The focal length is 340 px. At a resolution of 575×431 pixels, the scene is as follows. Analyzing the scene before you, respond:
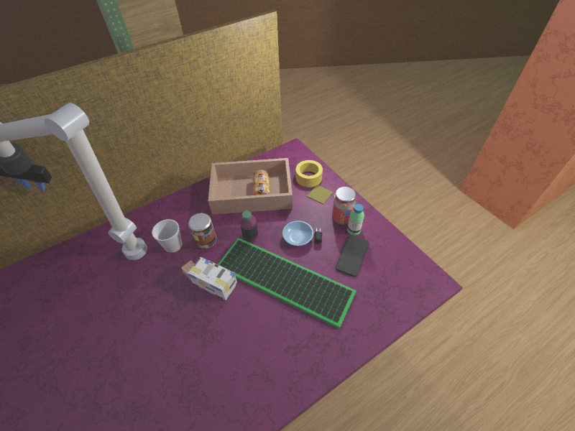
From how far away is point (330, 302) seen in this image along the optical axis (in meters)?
1.023

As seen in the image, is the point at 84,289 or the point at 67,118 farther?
the point at 84,289

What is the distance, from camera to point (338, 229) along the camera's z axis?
3.992 feet

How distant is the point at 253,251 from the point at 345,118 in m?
1.910

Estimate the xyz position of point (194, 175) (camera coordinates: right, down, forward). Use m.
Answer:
(-0.419, -0.180, 1.546)

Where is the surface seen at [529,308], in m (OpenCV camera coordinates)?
(1.199, 0.461, 1.701)

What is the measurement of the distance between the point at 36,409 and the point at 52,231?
681 millimetres

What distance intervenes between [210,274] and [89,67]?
728 millimetres

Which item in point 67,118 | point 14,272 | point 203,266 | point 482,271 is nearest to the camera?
point 67,118

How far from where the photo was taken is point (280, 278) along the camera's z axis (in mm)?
1080

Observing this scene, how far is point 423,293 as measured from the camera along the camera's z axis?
1.054 m

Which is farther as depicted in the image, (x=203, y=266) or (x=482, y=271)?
(x=482, y=271)

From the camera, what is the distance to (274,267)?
1.108 metres

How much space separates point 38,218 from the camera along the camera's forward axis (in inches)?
49.62

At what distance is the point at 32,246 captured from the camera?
1.322 meters

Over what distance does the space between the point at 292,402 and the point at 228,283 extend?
366 mm

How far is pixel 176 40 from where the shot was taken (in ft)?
3.715

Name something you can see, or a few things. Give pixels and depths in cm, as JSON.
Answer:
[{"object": "box", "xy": [213, 278], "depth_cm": 102.7}, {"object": "bowl", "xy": [297, 233], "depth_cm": 120.6}, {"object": "can", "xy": [202, 230], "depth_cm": 109.9}, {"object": "cup", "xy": [166, 233], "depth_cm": 117.9}]
